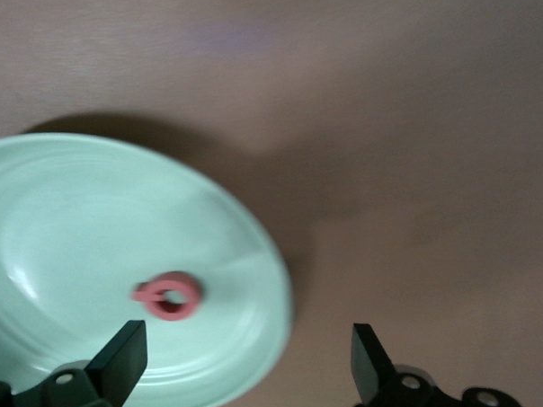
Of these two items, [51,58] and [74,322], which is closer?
[51,58]

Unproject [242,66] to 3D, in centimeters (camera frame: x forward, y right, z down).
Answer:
(15.8, -1.3, -6.2)

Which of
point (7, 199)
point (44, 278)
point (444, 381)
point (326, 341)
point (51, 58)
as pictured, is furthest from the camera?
point (444, 381)

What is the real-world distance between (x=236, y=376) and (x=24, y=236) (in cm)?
15.1

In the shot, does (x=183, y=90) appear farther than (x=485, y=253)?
No

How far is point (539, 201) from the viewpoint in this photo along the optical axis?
7.74 inches

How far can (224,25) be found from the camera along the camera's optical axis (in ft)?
0.494

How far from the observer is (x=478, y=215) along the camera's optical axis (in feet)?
0.654

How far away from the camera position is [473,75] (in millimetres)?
164

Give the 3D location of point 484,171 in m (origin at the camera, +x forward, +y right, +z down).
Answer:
(0.186, 0.115, -0.017)

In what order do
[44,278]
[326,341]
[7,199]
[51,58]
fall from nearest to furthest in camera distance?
[51,58]
[7,199]
[44,278]
[326,341]

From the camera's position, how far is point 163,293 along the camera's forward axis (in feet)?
0.675

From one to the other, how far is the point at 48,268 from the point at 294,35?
0.610 ft

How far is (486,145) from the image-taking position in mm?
180

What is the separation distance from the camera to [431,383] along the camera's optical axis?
10.5 cm

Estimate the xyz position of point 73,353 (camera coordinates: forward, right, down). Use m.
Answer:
(0.232, -0.134, 0.101)

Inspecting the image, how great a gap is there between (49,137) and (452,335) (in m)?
0.271

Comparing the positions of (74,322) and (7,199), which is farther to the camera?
(74,322)

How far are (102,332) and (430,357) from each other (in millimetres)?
232

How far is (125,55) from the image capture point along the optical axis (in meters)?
0.154

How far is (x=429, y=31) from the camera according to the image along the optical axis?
15.4cm

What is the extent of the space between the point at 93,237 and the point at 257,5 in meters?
0.145

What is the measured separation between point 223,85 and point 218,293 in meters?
0.120
